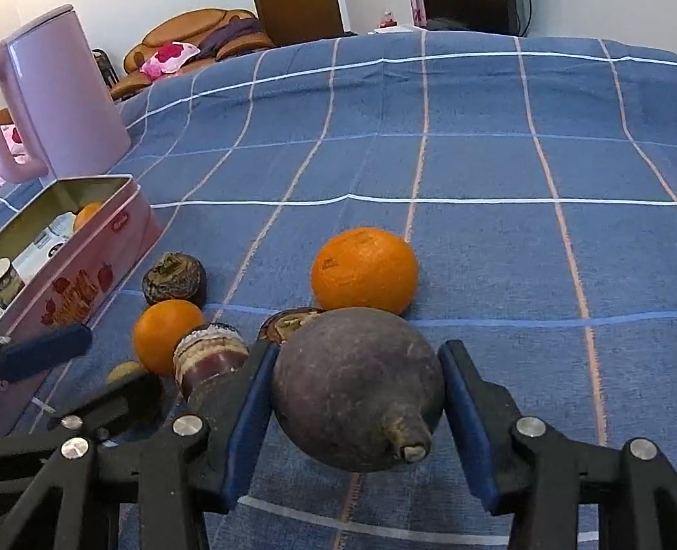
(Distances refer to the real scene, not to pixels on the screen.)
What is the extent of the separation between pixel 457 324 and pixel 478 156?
0.148m

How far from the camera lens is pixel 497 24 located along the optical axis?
1.254m

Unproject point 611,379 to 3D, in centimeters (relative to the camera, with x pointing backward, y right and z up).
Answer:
(-12.6, 10.6, -4.4)

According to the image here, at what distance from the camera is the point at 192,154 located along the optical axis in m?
0.361

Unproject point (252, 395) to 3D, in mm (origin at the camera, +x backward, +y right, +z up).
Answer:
(-91, -21, -29)

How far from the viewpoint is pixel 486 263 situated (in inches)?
7.40

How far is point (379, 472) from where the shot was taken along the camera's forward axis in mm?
128

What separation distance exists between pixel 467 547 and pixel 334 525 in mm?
45

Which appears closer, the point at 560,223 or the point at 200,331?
the point at 200,331

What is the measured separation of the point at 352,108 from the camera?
1.084ft

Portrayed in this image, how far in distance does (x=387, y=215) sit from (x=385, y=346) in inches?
5.70

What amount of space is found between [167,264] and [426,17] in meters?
2.122

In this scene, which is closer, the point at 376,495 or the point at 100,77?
the point at 376,495

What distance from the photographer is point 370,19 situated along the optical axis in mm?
3031

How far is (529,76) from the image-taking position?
279 millimetres

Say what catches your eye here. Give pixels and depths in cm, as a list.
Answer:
- checked tablecloth (481, 163): 25.1 cm
- kettle (54, 92): 32.2 cm

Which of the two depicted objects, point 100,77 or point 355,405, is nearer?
point 355,405

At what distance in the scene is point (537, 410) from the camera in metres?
0.128
